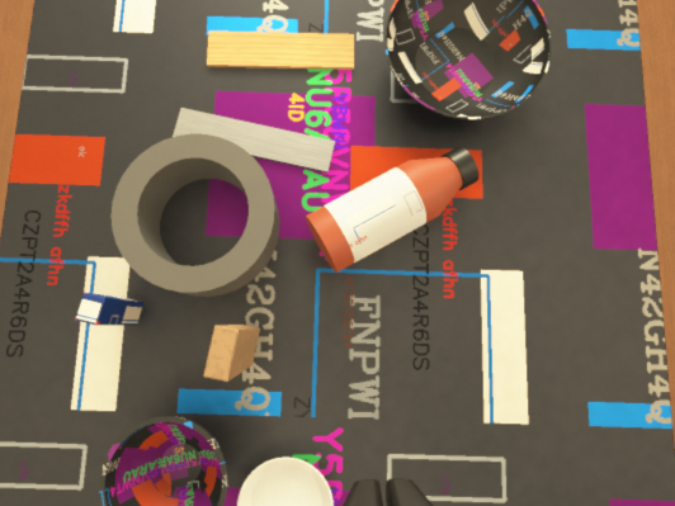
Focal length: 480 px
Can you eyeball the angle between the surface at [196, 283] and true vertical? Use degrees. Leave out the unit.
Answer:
90
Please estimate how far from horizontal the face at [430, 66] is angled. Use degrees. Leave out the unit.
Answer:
0
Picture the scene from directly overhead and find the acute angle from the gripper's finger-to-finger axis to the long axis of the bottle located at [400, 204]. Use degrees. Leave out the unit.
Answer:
28
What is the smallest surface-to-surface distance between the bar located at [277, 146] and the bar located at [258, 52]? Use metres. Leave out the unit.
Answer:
0.041
